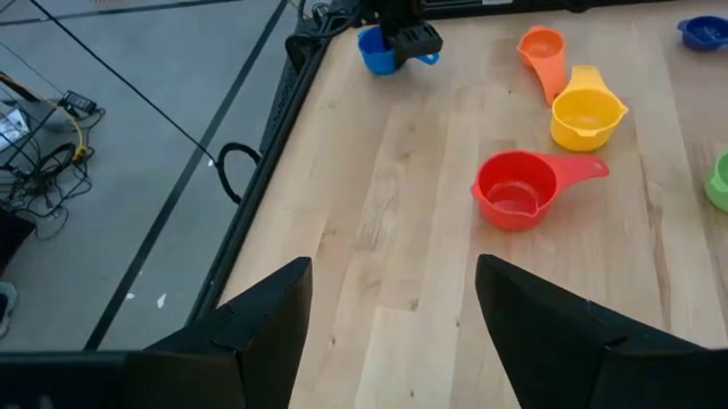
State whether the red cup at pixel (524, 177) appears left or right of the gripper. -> right
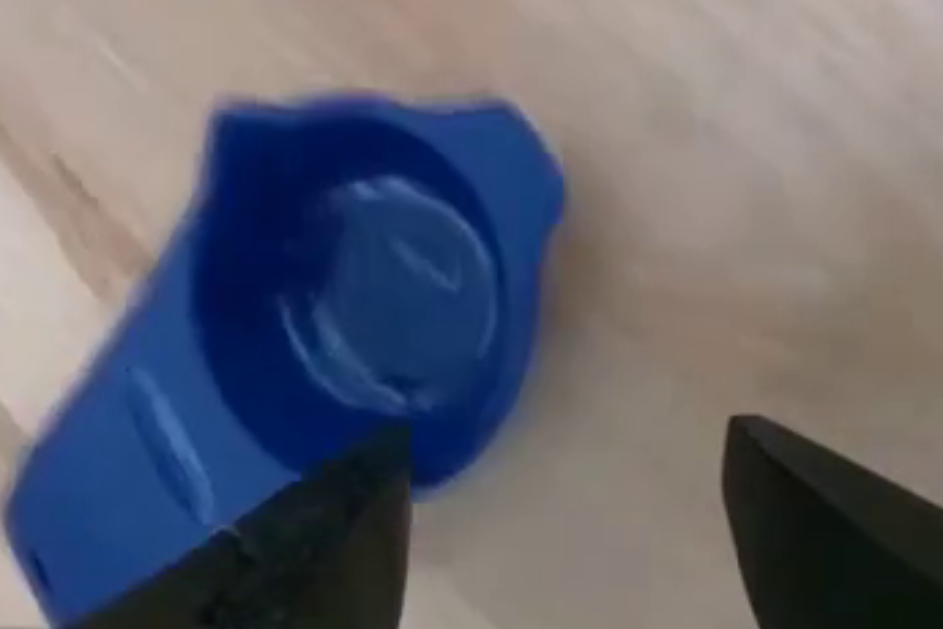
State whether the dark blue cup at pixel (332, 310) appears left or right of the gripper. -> left
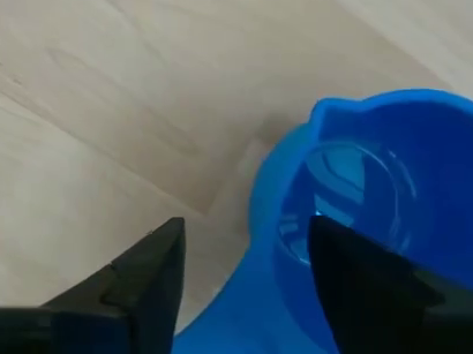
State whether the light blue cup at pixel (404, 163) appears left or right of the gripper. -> right
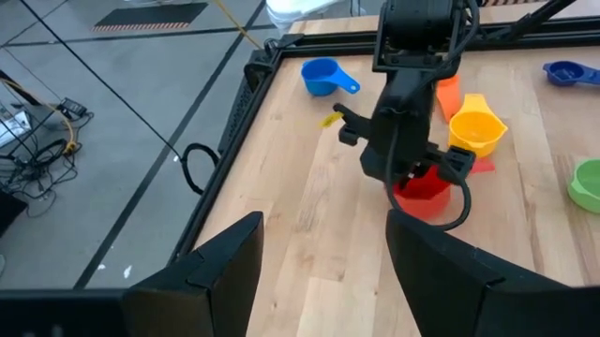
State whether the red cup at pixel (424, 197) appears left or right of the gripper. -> right
